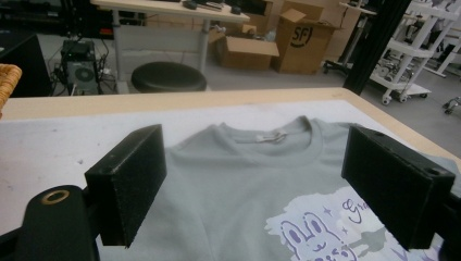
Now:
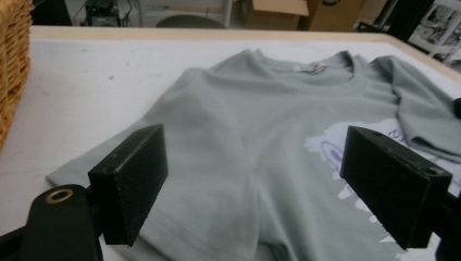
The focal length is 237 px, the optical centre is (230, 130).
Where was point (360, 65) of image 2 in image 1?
[317, 129]
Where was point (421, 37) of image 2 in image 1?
[379, 75]
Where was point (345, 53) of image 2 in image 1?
[303, 118]
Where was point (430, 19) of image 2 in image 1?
[385, 57]
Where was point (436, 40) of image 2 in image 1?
[392, 78]
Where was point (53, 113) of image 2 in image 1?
[17, 213]
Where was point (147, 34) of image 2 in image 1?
[120, 103]
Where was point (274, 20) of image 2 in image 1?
[248, 59]
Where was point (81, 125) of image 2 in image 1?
hidden
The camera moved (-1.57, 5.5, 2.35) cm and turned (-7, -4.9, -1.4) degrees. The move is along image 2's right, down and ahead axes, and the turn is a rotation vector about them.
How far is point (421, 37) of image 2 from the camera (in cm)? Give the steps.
Same point in image 1: (379, 75)
Lens distortion: small
Corrected for the turn = (379, 75) rotated by (7, 4.9, 1.4) degrees = (417, 43)
Parallax in y = 43 − 37 = 6 px, too small to triangulate
Depth ≈ 221.8 cm
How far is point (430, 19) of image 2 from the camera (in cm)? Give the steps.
Same point in image 1: (385, 57)
Lens distortion: small
Corrected for the turn = (385, 57) rotated by (7, 4.9, 1.4) degrees = (427, 22)
Parallax in x = 427 − 430 = -3 px, too small to triangulate
Depth ≈ 295.1 cm
